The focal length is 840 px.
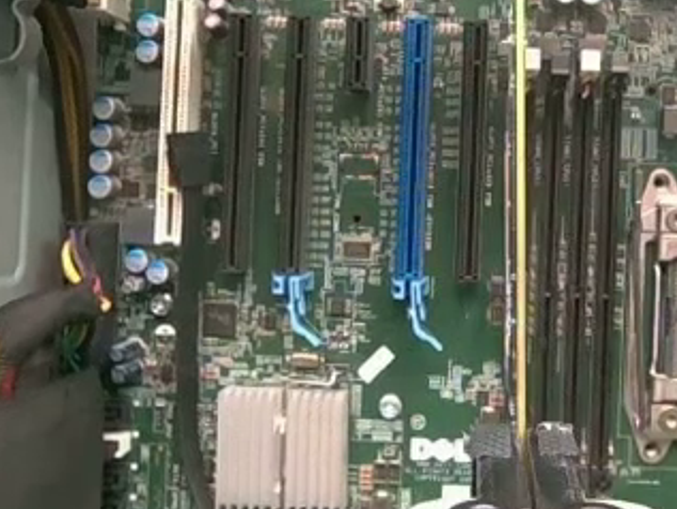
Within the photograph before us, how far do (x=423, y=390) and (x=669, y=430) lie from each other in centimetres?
8.6

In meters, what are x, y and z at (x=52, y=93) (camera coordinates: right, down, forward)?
(-0.096, -0.055, 0.299)

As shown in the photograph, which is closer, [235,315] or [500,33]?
[500,33]

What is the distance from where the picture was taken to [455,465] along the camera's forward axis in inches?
11.85

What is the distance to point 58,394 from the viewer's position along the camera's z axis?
0.877ft

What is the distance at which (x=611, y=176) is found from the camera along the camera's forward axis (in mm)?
282

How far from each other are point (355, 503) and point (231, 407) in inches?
2.18

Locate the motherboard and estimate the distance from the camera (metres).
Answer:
[351,296], 0.303 metres

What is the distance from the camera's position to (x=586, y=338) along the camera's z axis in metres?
0.288

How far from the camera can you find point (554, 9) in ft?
0.932

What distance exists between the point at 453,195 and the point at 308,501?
0.381ft

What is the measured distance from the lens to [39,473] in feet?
0.836

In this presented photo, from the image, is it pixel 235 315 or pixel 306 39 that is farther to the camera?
pixel 235 315

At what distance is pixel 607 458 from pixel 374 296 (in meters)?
0.099

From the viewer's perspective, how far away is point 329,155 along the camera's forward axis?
30.1 cm

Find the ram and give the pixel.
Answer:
(520,232)

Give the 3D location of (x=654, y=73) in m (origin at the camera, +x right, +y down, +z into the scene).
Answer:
(0.111, -0.063, 0.280)

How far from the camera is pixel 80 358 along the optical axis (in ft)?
0.966
